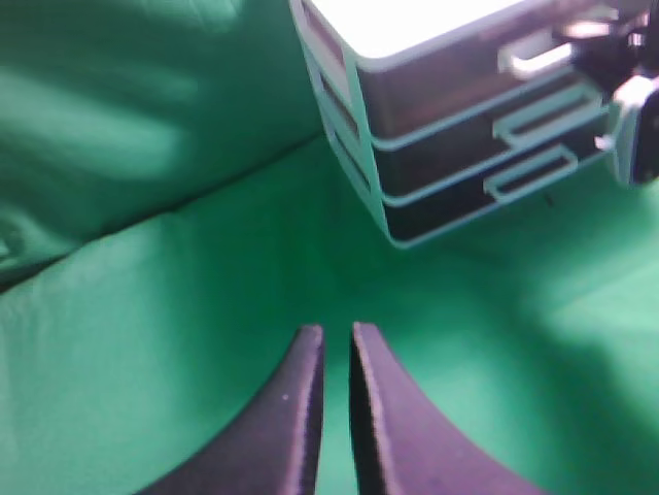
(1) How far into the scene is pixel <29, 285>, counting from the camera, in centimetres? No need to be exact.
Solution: about 70 centimetres
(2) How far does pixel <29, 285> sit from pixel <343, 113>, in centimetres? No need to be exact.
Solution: about 49 centimetres
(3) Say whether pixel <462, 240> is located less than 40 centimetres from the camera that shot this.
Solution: no
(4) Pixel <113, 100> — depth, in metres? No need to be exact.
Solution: about 0.59 metres
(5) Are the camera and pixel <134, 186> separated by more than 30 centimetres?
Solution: yes
